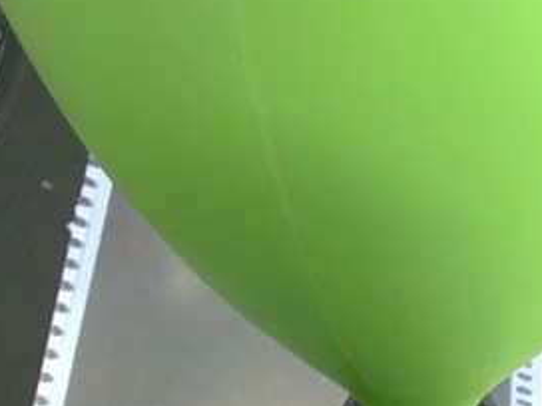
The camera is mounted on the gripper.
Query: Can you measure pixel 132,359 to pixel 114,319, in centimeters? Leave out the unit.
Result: 2.1
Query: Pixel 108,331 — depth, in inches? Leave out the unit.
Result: 16.8
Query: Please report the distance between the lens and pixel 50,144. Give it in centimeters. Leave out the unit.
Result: 43.8
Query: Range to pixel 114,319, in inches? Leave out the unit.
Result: 17.0
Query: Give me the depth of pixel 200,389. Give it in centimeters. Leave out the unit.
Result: 44.8
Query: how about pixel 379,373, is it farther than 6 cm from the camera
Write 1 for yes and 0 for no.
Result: 1
